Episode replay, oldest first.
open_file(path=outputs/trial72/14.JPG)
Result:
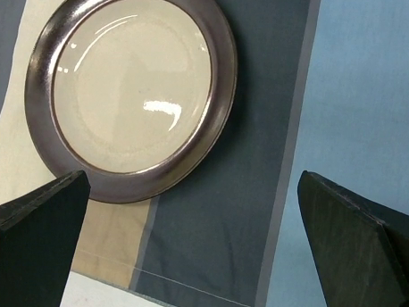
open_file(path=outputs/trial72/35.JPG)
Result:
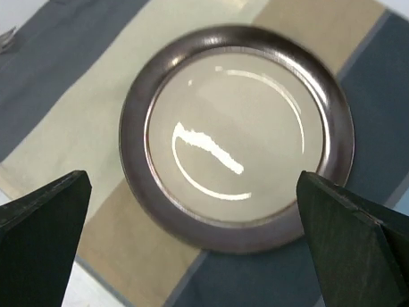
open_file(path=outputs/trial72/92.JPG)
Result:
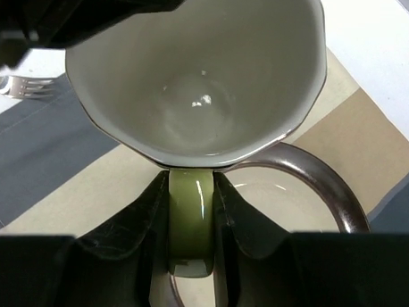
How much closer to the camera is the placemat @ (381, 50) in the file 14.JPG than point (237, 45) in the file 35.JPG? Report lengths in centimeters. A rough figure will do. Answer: 8 cm
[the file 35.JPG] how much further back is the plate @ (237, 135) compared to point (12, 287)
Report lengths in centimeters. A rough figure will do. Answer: 26 cm
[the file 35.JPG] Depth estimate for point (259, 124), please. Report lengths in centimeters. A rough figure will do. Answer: 35 cm
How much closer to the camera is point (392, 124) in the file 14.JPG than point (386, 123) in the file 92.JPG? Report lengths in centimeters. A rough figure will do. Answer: 14 cm
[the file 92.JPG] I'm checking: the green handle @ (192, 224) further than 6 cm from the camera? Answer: Yes
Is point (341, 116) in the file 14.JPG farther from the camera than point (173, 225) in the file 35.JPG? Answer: No
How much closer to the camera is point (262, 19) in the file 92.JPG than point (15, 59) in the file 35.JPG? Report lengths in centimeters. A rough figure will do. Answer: 25 cm
